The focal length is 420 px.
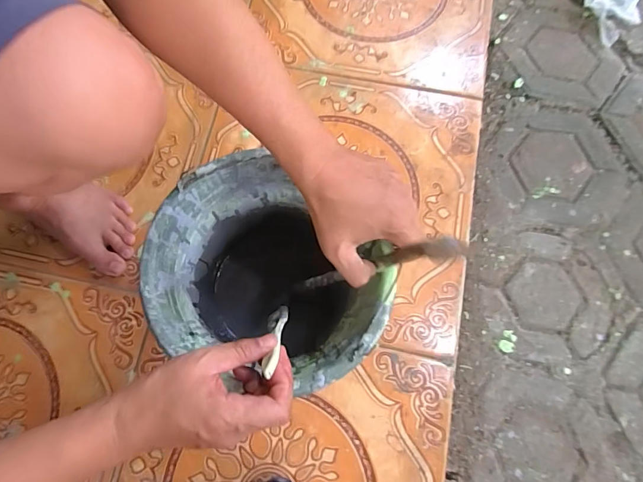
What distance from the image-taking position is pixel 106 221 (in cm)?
55.9

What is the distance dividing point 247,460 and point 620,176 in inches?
26.20

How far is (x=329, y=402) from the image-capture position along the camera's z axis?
53.2cm

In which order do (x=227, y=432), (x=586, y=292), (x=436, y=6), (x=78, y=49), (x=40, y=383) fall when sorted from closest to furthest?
1. (x=78, y=49)
2. (x=227, y=432)
3. (x=40, y=383)
4. (x=586, y=292)
5. (x=436, y=6)

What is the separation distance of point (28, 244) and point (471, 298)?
2.043 ft

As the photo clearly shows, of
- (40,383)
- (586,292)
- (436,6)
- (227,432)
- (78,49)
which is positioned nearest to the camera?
(78,49)

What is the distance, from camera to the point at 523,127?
2.269 ft

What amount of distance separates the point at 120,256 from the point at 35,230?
13.3 centimetres

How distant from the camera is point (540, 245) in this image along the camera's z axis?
0.637 meters

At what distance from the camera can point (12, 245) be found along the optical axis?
1.857 feet

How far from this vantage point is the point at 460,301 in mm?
583

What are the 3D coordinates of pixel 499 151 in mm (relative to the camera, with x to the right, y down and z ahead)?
(272, -139, 678)

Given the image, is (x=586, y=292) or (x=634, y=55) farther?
(x=634, y=55)

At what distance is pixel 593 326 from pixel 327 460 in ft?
1.317

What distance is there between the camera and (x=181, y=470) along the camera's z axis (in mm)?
501

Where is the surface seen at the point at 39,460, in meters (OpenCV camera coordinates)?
(-0.199, 0.155, 0.285)

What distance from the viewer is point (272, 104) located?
1.099ft

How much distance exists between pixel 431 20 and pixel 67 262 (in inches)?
26.61

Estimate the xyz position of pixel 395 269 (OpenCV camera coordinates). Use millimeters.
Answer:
(69, 27, 412)

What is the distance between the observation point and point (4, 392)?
51.5cm

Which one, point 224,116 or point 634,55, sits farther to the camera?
point 634,55

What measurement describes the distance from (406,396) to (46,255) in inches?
20.33

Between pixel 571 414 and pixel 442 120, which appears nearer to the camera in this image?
pixel 571 414
